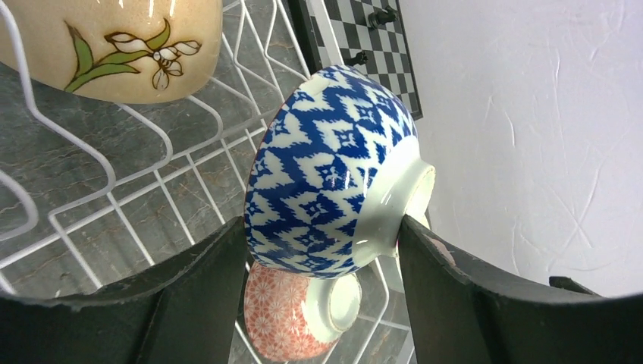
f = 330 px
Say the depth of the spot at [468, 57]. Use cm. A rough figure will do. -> 59
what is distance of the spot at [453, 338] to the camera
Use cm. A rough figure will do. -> 8
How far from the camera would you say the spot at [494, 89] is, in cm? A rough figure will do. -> 58
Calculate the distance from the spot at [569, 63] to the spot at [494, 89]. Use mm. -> 110
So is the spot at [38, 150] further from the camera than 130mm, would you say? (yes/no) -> yes
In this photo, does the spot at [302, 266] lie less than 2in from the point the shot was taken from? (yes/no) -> no
